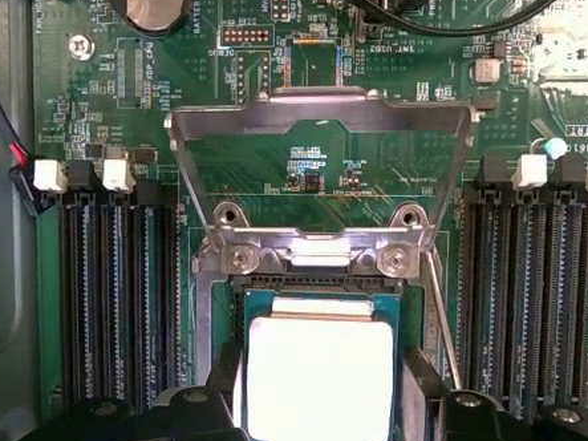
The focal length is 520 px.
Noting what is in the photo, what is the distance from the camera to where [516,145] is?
0.525 feet

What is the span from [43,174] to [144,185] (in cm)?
2.9

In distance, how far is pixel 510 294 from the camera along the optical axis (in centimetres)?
16.0

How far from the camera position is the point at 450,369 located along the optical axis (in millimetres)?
162

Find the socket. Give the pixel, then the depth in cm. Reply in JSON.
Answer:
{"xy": [316, 253], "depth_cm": 15.8}

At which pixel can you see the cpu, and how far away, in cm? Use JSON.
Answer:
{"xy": [319, 376], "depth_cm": 14.8}

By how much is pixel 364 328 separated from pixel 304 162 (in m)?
0.053

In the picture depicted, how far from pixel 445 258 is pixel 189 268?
80 millimetres

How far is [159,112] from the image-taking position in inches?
6.43

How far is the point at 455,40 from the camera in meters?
0.159

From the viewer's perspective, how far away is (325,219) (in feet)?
0.536

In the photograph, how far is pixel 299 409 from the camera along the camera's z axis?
0.149 meters

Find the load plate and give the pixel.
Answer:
(316,108)

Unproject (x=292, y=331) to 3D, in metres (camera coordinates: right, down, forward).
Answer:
(0.000, 0.032, 0.150)

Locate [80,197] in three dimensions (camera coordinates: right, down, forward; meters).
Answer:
(-0.063, -0.007, 0.152)

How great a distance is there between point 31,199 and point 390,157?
110 millimetres

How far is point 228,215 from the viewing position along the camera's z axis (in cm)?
16.5
